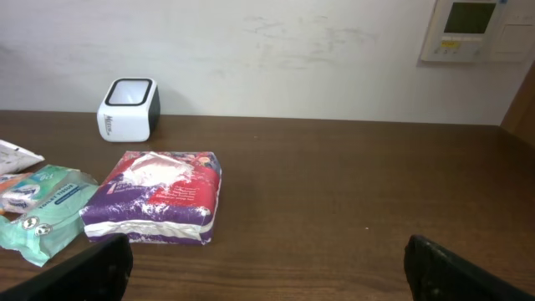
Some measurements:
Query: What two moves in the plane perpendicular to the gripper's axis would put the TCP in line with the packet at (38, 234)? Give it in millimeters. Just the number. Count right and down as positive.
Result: -224, 115
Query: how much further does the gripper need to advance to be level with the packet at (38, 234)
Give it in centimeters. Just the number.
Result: 13
